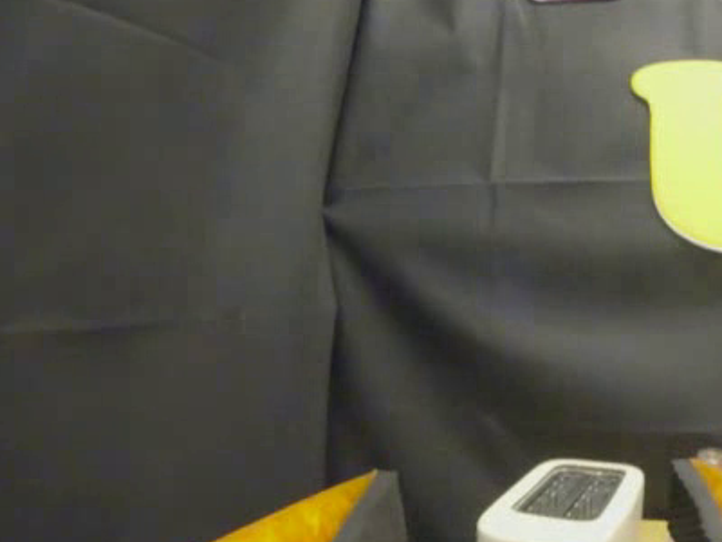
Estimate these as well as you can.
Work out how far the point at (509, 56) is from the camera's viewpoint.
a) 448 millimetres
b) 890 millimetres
b
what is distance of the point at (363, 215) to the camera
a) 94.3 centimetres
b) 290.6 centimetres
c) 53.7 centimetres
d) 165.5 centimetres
a
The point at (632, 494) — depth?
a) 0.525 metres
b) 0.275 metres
a
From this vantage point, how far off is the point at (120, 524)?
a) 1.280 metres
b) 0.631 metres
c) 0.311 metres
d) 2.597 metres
b
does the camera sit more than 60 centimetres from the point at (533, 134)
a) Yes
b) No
a
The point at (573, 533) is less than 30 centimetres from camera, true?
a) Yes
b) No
b
